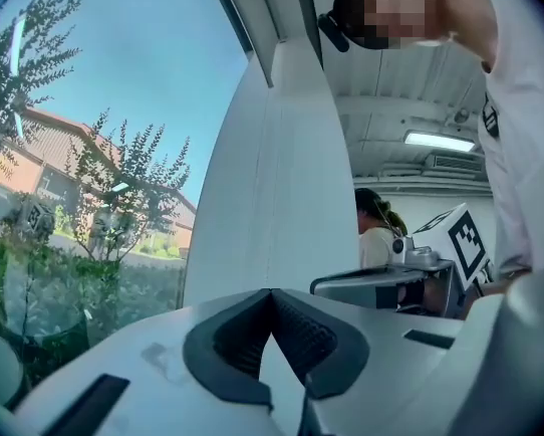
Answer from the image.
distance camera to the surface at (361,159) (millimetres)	2108
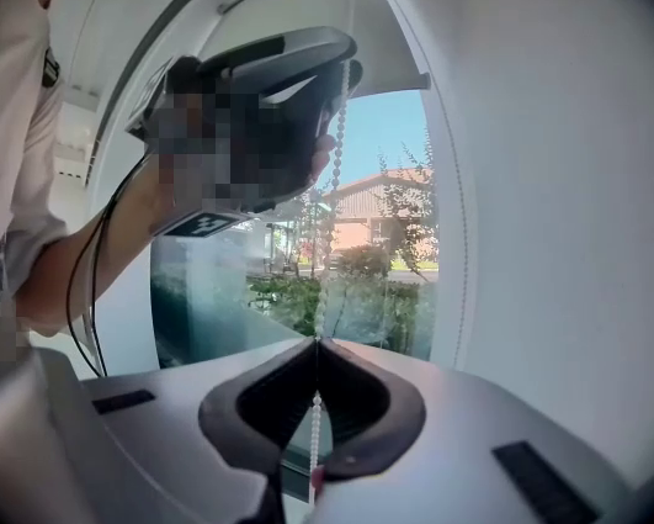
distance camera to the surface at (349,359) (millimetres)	85
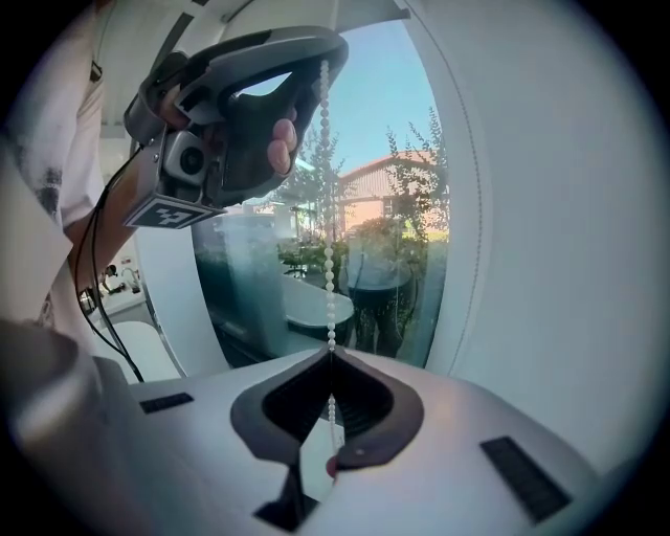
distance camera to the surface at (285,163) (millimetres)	89
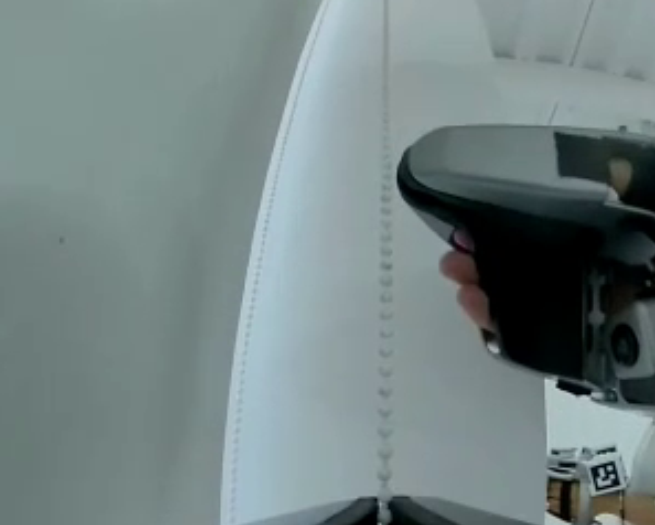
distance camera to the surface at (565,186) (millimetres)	103
